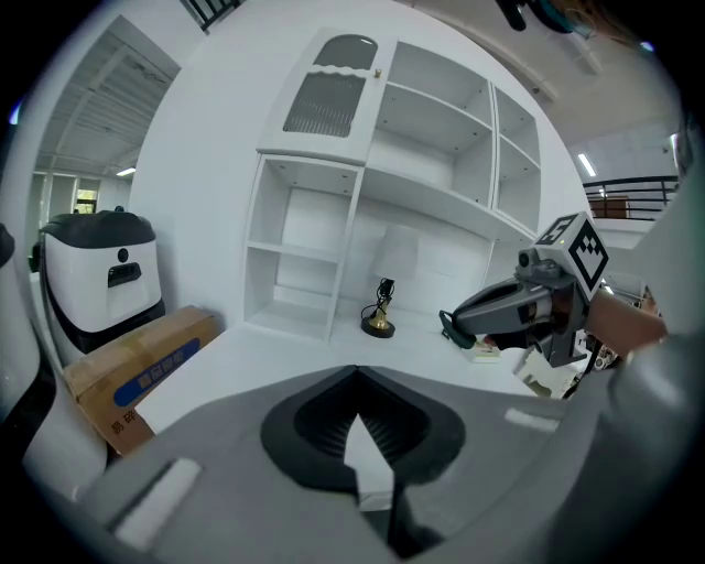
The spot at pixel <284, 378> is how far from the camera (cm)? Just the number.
31.2

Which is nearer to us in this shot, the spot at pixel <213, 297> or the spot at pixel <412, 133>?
spot at pixel <412, 133>

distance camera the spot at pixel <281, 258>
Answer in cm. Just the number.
64.9

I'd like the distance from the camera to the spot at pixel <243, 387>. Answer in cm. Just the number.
25.5

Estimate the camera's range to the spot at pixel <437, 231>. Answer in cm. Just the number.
65.6

